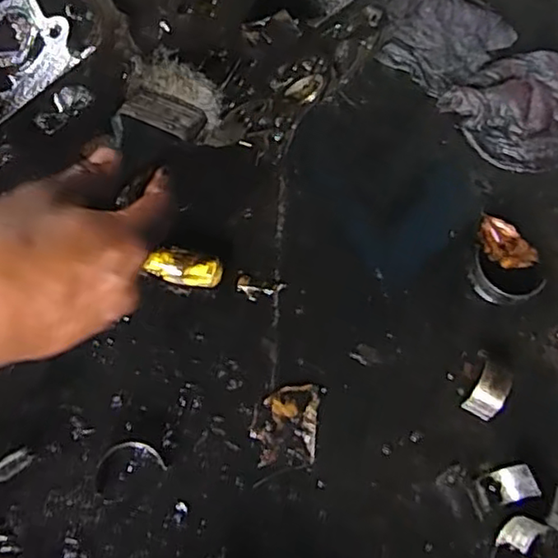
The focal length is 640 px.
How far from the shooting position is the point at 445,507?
0.567 metres

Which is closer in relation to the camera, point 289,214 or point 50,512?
point 50,512

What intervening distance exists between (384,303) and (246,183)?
0.176 meters

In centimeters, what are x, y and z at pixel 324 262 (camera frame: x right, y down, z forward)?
(4.3, -1.8, 61.7)

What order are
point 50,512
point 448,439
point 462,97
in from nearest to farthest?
point 50,512
point 448,439
point 462,97

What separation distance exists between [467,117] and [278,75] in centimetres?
27.9

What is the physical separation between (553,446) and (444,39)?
16.90 inches

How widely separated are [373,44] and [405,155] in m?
0.171

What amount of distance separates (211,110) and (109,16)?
8.4 cm

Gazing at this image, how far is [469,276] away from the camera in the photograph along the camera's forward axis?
635 mm

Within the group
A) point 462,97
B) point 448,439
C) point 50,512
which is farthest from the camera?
point 462,97

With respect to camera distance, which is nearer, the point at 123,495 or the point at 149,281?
the point at 123,495

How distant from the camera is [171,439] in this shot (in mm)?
550

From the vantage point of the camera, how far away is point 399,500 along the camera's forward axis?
22.23 inches

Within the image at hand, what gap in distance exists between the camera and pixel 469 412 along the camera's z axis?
0.591 m

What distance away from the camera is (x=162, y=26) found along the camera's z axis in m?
0.361

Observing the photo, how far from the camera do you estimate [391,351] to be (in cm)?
60.0

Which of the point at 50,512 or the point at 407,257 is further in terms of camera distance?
the point at 407,257

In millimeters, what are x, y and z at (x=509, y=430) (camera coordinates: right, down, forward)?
(202, 129, 591)

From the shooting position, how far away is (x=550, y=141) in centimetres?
68.5

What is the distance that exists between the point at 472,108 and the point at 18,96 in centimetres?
48.9

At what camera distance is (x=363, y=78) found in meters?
0.686

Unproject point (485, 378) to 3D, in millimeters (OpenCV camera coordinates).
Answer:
(180, 83, 580)
